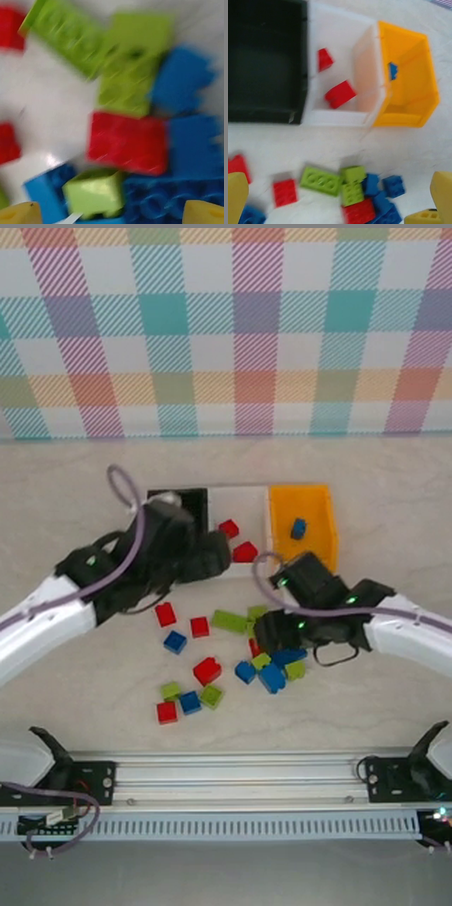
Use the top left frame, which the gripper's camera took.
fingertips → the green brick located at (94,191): 0.060 m
